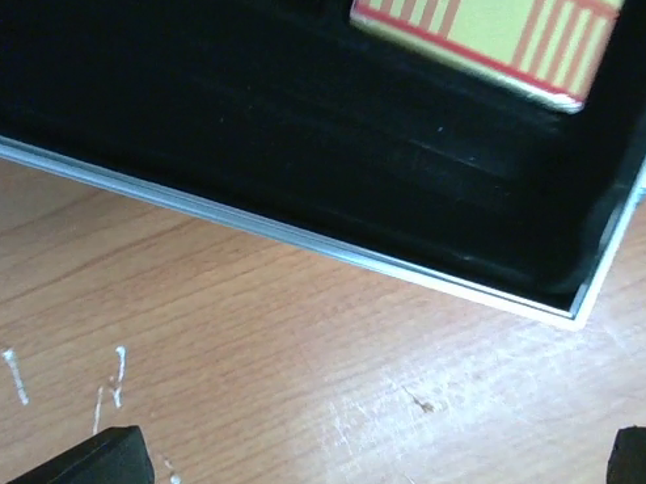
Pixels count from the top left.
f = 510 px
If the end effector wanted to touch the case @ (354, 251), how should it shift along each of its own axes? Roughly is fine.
1 centimetre left, 2 centimetres up, 5 centimetres forward

